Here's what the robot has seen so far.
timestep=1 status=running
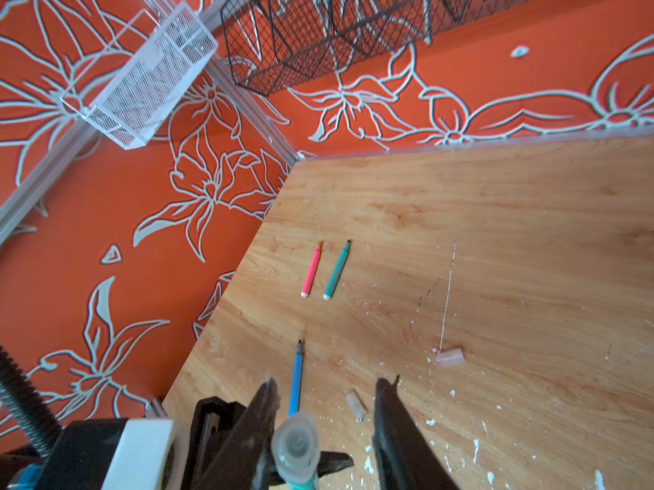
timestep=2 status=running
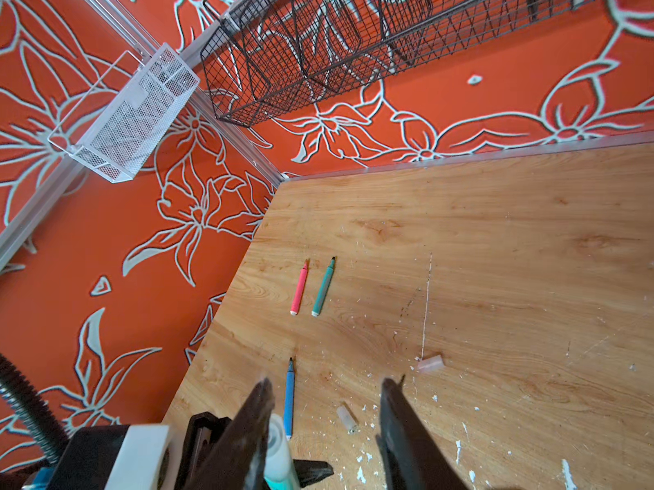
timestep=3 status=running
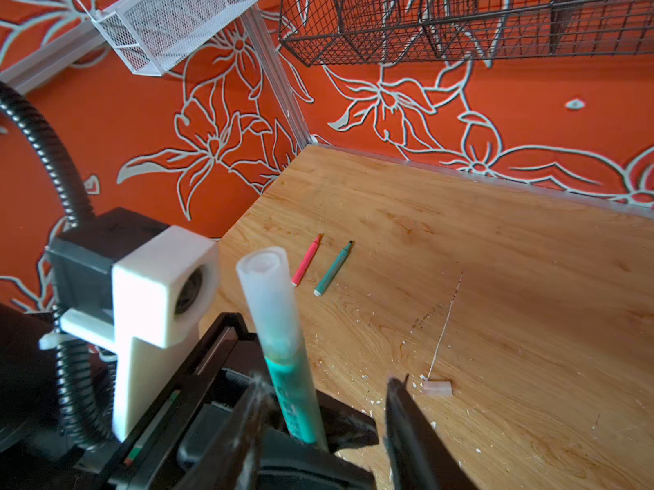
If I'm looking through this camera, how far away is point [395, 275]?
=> 48.4cm.
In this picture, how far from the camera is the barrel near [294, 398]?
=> 10.6cm.
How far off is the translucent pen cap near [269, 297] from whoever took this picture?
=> 8.7cm.
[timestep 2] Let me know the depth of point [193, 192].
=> 74.2cm.
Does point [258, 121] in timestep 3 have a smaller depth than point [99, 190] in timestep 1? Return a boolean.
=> False
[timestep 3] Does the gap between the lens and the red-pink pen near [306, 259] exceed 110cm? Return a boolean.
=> False
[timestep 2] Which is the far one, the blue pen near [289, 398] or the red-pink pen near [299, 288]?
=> The red-pink pen.
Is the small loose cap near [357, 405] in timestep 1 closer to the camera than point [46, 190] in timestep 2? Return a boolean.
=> True
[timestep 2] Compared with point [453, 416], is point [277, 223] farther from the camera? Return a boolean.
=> True
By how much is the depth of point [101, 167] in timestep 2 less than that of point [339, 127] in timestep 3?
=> 23.5cm.
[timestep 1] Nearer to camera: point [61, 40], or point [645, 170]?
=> Point [645, 170].
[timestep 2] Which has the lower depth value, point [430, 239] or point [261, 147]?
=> Point [430, 239].
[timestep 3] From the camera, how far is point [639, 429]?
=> 29.1cm.
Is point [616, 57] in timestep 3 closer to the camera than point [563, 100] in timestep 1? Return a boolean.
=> True
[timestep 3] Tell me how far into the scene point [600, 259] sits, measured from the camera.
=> 38.9cm.
